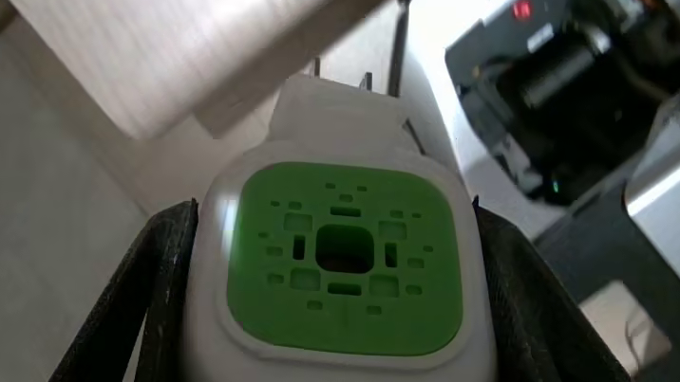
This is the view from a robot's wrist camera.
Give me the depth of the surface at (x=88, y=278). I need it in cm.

133.5cm

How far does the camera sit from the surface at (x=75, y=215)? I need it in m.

1.304m

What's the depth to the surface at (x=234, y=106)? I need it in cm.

125.6cm

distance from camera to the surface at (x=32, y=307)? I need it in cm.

134.6cm

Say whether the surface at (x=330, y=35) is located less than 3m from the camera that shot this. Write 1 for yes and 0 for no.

1

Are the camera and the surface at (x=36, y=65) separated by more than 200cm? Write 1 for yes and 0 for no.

0

